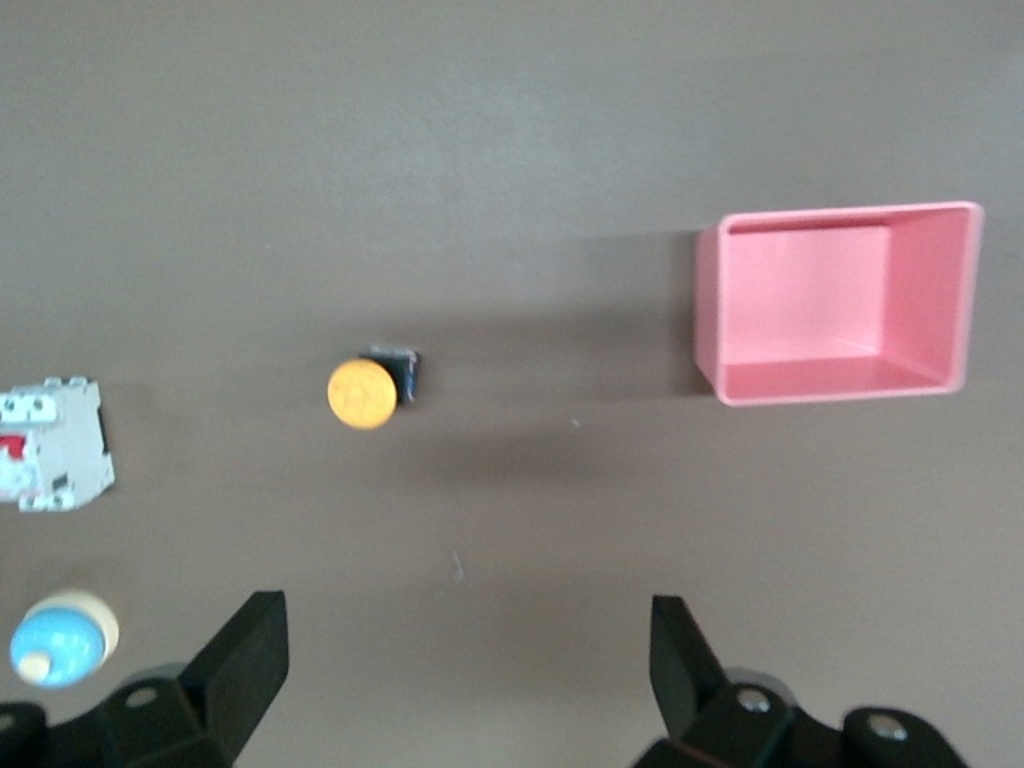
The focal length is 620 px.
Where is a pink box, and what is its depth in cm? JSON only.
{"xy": [834, 303], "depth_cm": 41.8}
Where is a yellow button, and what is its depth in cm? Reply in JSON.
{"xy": [360, 388], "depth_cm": 34.7}
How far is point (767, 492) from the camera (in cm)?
45.2
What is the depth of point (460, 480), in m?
0.445
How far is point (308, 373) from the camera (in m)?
0.424
